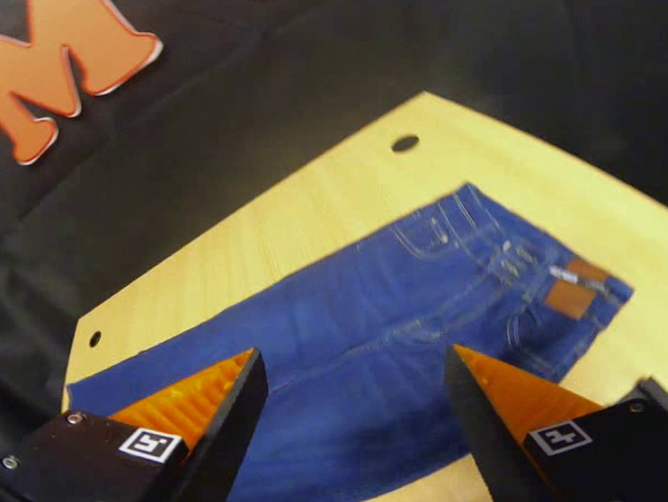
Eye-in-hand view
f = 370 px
- Estimate the distance from the camera to pixel (221, 180).
- Around 67.9 centimeters.
- Give me the range from the camera to pixel (222, 383).
- Around 12.1 centimeters.
- Out of pixel (79, 336) and pixel (281, 29), which one is the farther away?
- Pixel (79, 336).
- From the viewpoint of this shot, is pixel (529, 130) under 100 centimeters away?
- Yes.
